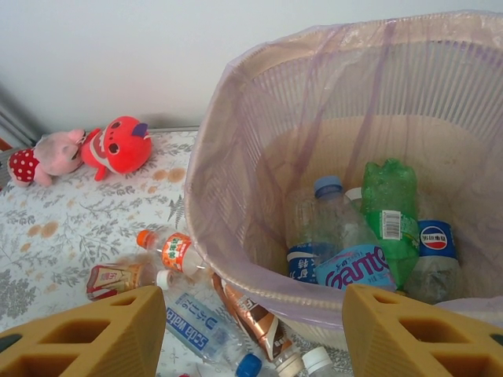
Question: Will moving the gripper forward by 37 cm overshoot the white cap near <317, 359> at the fingertips? (yes/no)
Answer: yes

Question: Is the gap between the gripper fingertips and the bin near <325, 100> at most 20 cm, measured in a straight line? (yes/no)
Answer: no

Question: Is the white cap near <317, 359> located left or right of the gripper in the camera view?
Answer: right

Question: Which horizontal direction should the bottle near <390, 184> be moved so that it is in the centre of the image, not off to one side?
Answer: left

Question: Which way does the bottle near <390, 184> have to go in the picture to reach the bin near <325, 100>? Up or down?
Answer: up

